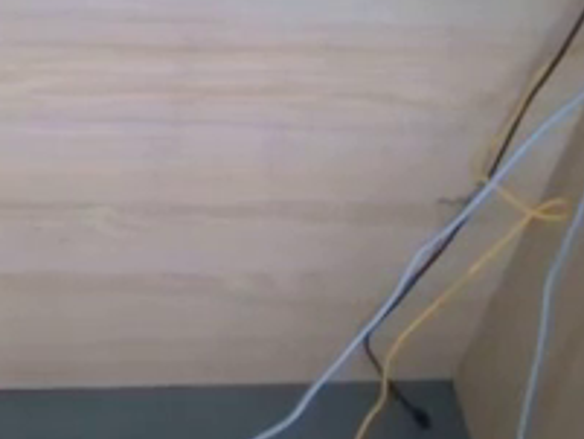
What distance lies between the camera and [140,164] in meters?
0.928

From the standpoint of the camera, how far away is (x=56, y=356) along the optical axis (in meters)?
1.096

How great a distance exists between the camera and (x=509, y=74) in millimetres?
947

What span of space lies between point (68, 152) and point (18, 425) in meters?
0.373

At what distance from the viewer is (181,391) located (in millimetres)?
1168

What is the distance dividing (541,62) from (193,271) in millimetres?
401

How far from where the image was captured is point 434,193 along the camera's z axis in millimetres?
1035

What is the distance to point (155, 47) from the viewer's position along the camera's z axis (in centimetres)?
84.2

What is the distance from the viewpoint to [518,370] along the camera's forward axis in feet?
3.609

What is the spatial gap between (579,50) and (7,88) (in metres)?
0.513

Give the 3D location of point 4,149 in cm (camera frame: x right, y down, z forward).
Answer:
(-26.5, -6.2, 88.3)

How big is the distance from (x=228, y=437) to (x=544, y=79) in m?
0.525

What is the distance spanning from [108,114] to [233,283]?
274 millimetres

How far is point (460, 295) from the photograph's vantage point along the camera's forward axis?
1148 mm

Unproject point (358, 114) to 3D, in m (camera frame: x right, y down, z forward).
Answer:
(0.060, -0.095, 0.944)

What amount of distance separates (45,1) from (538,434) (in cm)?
67.0

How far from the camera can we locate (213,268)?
104.8 cm

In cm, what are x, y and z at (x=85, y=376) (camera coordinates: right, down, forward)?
(-24.4, 18.8, 113.2)
